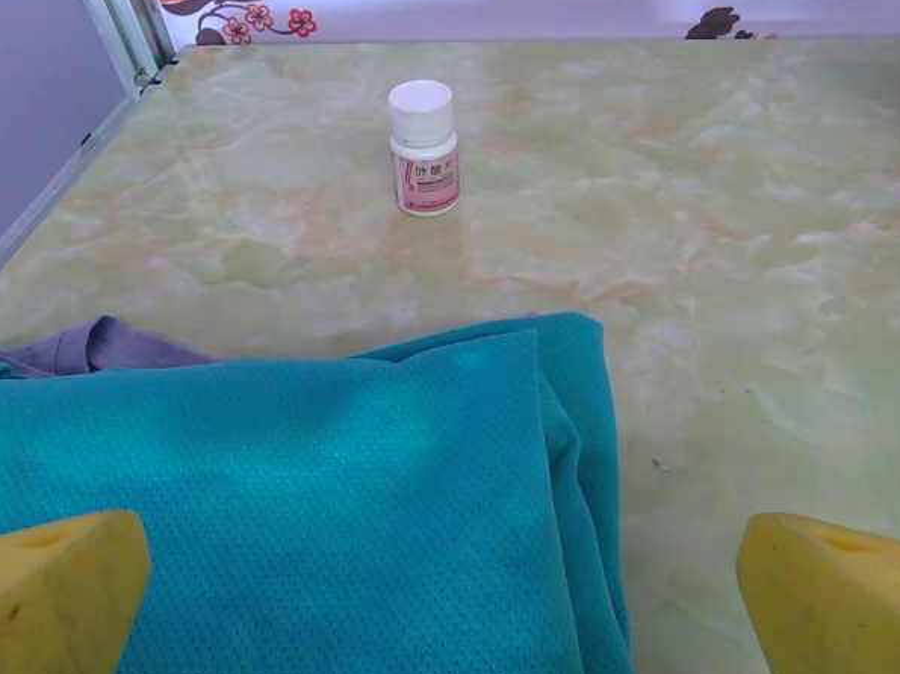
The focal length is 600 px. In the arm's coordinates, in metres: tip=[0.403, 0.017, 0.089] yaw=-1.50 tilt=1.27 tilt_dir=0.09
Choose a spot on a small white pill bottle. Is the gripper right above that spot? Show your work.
Small white pill bottle: pixel (422, 168)
Spot straight below the gripper: (444, 539)
Offset right in the image ≈ -0.011 m
Offset up in the image ≈ 0.169 m
Image right, in the arm's axes = (cos(yaw), sin(yaw)) = (cos(-1.50), sin(-1.50)) = (0.071, -0.997)
Image up, in the arm's axes = (-sin(yaw), cos(yaw)) = (0.997, 0.071)
Move = offset right × image right + offset up × image up = -0.011 × (0.071, -0.997) + 0.169 × (0.997, 0.071) = (0.168, 0.023) m
Target = tip + move = (0.403, 0.017) + (0.168, 0.023) = (0.571, 0.040) m
Distance to move = √(0.168² + 0.023²) = 0.170 m
Lined up (within 0.02 m)? 0.170 ≥ 0.02, so no
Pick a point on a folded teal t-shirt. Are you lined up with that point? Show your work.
Folded teal t-shirt: pixel (330, 517)
Spot straight below the gripper: (444, 539)
Offset right in the image ≈ -0.022 m
Offset up in the image ≈ 0.006 m
Image right, in the arm's axes = (cos(yaw), sin(yaw)) = (cos(-1.50), sin(-1.50)) = (0.071, -0.997)
Image up, in the arm's axes = (-sin(yaw), cos(yaw)) = (0.997, 0.071)
Move = offset right × image right + offset up × image up = -0.022 × (0.071, -0.997) + 0.006 × (0.997, 0.071) = (0.004, 0.022) m
Target = tip + move = (0.403, 0.017) + (0.004, 0.022) = (0.407, 0.039) m
Distance to move = √(0.004² + 0.022²) = 0.022 m
Lined up (within 0.02 m)? 0.022 ≥ 0.02, so no
